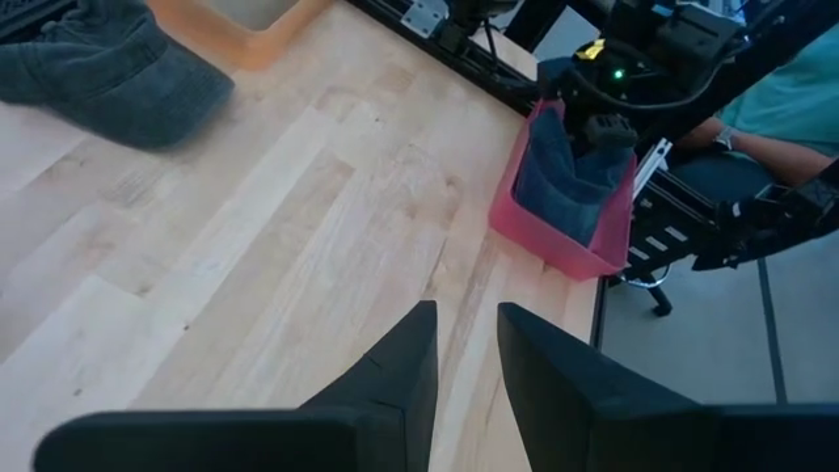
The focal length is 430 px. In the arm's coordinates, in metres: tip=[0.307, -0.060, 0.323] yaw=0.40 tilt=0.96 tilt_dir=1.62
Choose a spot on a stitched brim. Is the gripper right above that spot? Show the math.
Stitched brim: at (155, 109)
Where the gripper would land: (268, 435)
Gap right in the image ≈ -0.166 m
Gap up in the image ≈ 0.287 m
Image right, in the arm's axes = (cos(yaw), sin(yaw)) = (cos(0.40), sin(0.40)) = (0.921, 0.389)
Image up, in the arm's axes = (-sin(yaw), cos(yaw)) = (-0.389, 0.921)
Move = gap right · image right + gap up · image up = -0.166 · (0.921, 0.389) + 0.287 · (-0.389, 0.921) = (-0.265, 0.200) m
Target = tip + move = (0.307, -0.060) + (-0.265, 0.200) = (0.042, 0.140) m
Length of the move = √((-0.265)² + 0.200²) = 0.332 m
Lined up (within 0.02 m)? 0.332 ≥ 0.02, so no
